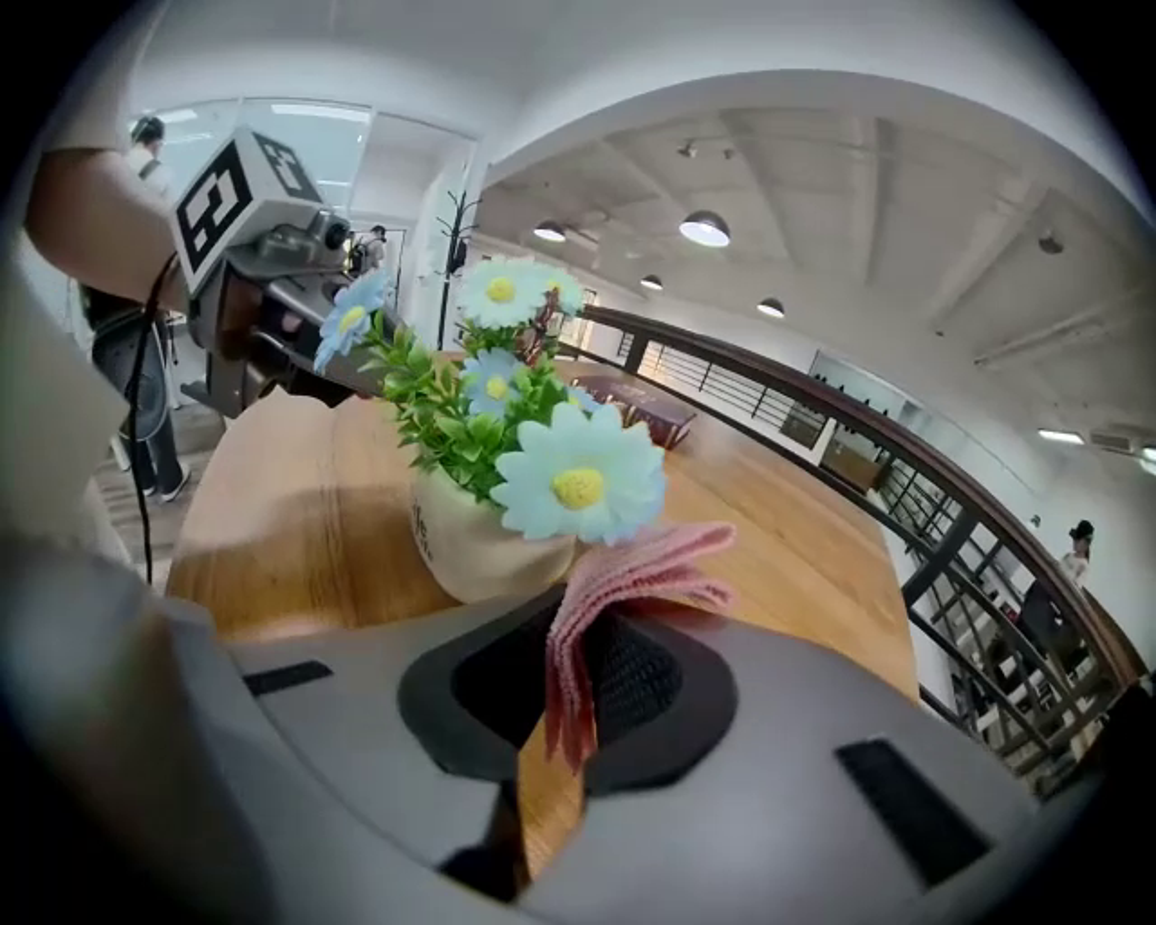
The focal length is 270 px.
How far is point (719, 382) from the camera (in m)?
5.25
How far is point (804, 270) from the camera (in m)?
3.40
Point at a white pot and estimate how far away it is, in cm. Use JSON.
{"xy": [479, 560], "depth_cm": 12.5}
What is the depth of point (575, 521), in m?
0.10
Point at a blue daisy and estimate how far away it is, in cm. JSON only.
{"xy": [584, 477], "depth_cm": 9.5}
